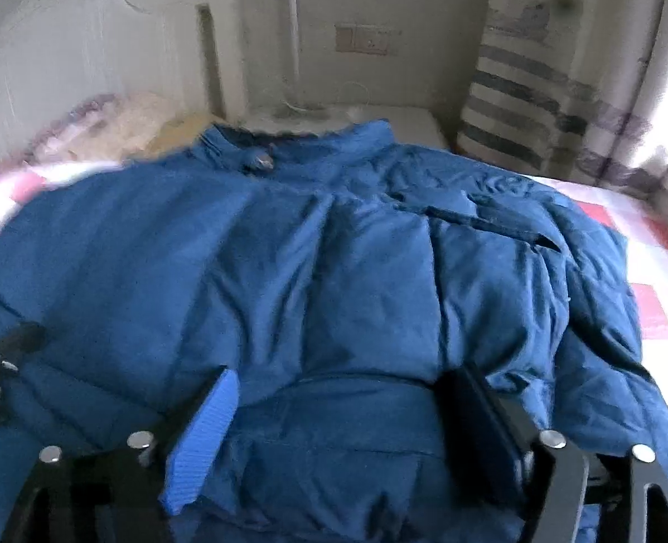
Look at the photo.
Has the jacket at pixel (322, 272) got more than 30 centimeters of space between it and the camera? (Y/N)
N
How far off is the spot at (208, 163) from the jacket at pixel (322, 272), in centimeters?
~21.2 centimeters
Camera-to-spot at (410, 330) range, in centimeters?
~11.1 centimeters
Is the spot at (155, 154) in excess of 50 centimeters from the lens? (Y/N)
Y
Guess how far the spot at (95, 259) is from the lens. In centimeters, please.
~15.7 centimeters
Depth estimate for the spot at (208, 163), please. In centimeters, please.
~28.4 centimeters
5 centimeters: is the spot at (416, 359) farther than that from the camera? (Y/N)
Y
